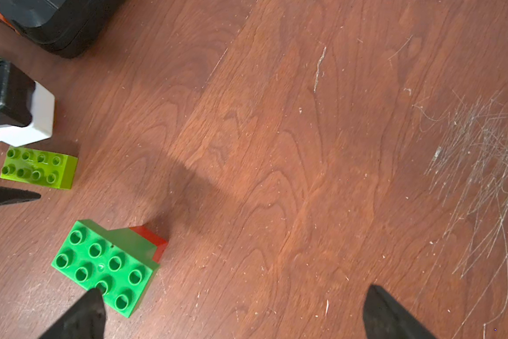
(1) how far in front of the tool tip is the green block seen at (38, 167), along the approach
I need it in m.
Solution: about 0.181 m
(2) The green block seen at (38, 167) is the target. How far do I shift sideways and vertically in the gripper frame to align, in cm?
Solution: 19.5 cm to the left and 6.7 cm down
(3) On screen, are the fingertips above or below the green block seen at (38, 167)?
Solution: below
